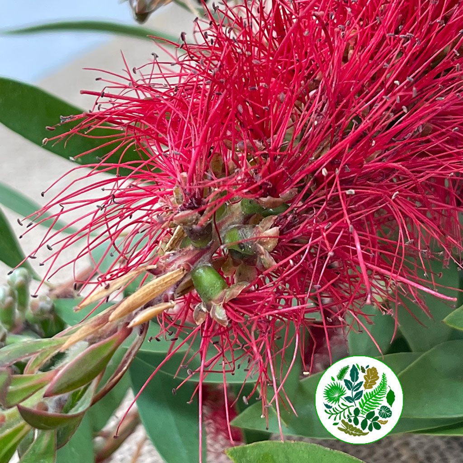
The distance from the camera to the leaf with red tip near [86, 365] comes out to 118 mm.
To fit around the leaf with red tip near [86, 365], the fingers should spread 4 mm.
